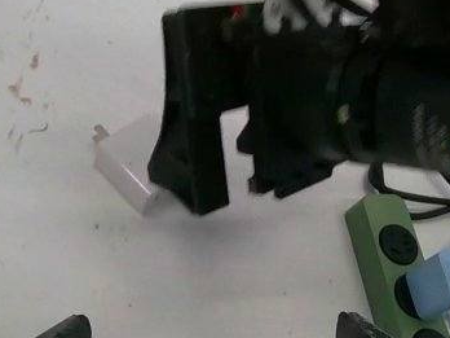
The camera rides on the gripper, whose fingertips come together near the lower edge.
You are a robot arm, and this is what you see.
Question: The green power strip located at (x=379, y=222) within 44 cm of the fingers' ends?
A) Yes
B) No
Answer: A) Yes

